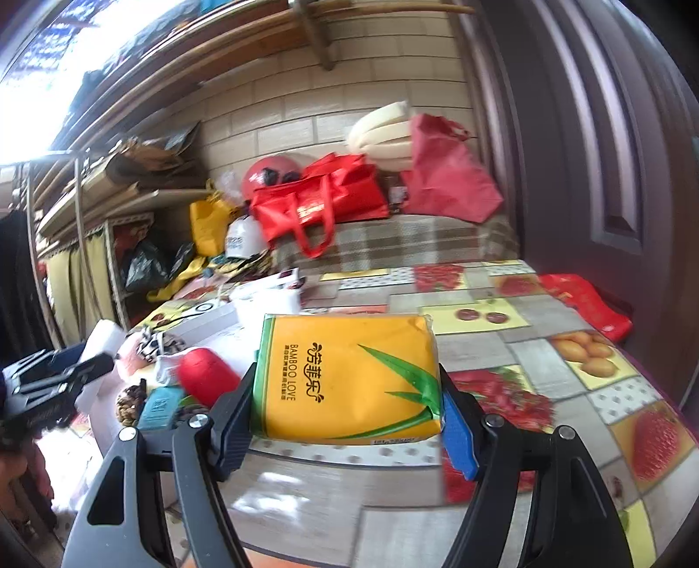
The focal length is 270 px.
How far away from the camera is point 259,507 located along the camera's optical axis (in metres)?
0.138

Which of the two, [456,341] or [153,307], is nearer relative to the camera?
[456,341]

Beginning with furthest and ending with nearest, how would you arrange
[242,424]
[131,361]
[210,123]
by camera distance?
[210,123] > [131,361] > [242,424]

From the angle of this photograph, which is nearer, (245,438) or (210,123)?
(245,438)

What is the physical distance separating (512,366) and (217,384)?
0.983 ft

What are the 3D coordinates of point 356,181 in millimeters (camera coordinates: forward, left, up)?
(722, -28, 326)

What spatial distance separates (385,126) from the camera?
69.3 centimetres

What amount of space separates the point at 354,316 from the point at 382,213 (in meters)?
0.710

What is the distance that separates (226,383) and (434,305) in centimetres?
34.1

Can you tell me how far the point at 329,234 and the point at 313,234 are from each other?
8.2 centimetres

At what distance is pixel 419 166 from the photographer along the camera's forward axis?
661 millimetres

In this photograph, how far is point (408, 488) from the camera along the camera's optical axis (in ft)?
0.486

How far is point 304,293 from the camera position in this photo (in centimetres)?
57.5

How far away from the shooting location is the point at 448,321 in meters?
0.375

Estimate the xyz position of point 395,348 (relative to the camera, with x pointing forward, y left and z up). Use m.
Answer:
(0.100, -0.018, -0.020)

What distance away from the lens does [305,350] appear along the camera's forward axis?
100 mm

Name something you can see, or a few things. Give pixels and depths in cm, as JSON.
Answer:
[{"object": "tissue pack", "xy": [350, 376], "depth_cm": 9.4}]

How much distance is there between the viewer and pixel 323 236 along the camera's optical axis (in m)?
0.762
